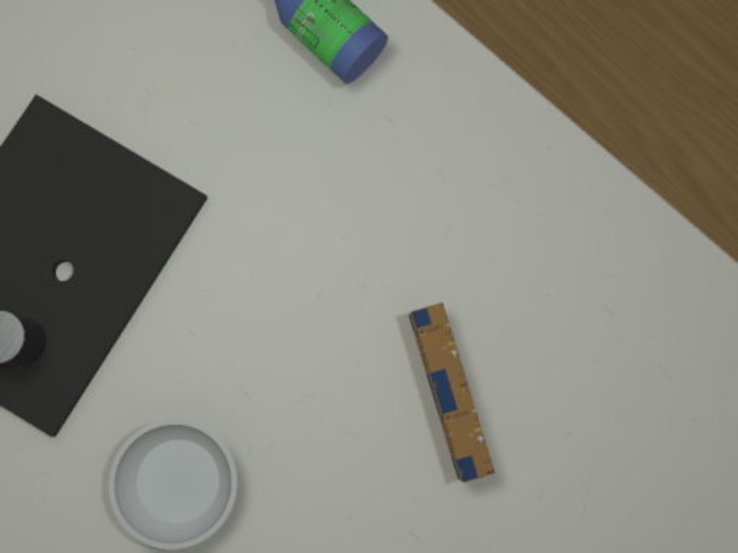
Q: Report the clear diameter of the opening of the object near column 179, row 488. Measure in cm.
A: 8.5 cm
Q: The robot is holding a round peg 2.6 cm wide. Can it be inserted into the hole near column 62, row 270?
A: No
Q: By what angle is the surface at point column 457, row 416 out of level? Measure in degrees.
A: 0 degrees
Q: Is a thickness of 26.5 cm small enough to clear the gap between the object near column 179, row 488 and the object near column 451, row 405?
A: No
